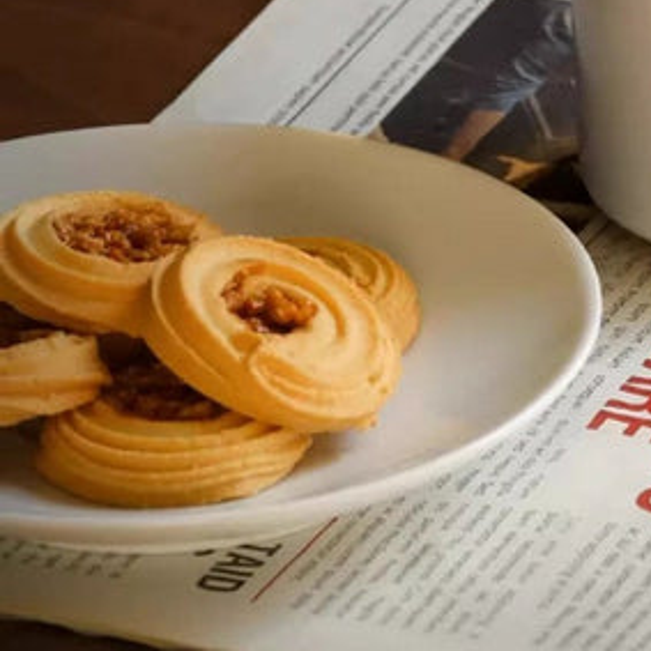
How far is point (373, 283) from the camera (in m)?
0.713
